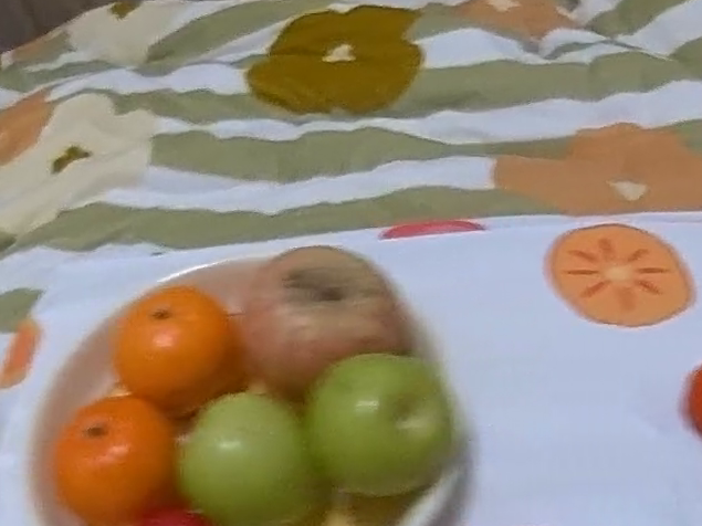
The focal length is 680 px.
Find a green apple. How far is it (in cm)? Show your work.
Pixel: (379, 425)
Opposite edges: (305, 424), (453, 424)
Apparent size = 453 - 305 = 148 px
Real size ≈ 5.3 cm
Distance = focal length * real size / apparent size = 680 * 5.3 / 148 = 24.4 cm
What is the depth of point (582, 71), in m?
0.818
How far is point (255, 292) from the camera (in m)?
0.272
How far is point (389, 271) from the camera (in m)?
0.379
